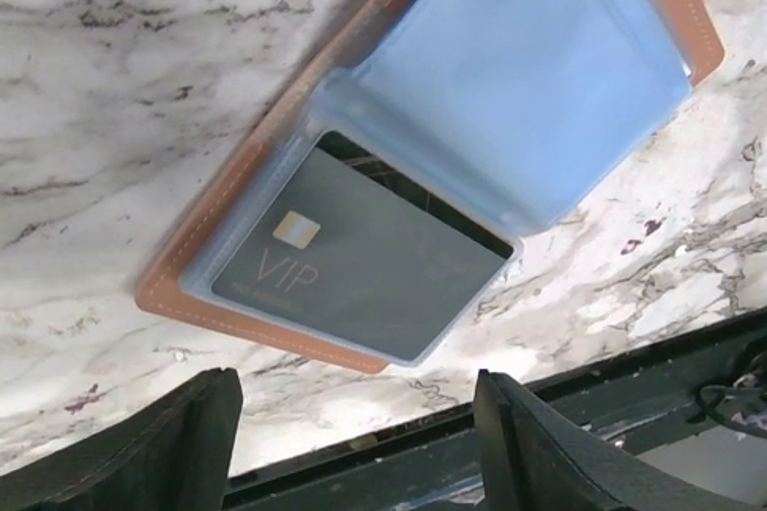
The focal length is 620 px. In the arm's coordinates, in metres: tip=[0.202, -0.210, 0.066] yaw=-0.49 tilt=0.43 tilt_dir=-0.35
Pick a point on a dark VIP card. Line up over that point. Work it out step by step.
Dark VIP card: at (357, 256)
Going straight down, the gripper lands at: (301, 282)
Gap right in the image: about 0.017 m
Gap up in the image: about 0.004 m
Image right, in the arm's axes = (cos(yaw), sin(yaw)) = (cos(-0.49), sin(-0.49)) = (0.882, -0.471)
Image up, in the arm's axes = (-sin(yaw), cos(yaw)) = (0.471, 0.882)
Move = gap right * image right + gap up * image up = 0.017 * (0.882, -0.471) + 0.004 * (0.471, 0.882) = (0.017, -0.004) m
Goal = tip + move = (0.202, -0.210) + (0.017, -0.004) = (0.219, -0.214) m
Distance to move = sqrt(0.017^2 + (-0.004)^2) = 0.017 m
Lined up before moving (within 0.02 m)? 0.017 < 0.02, so yes
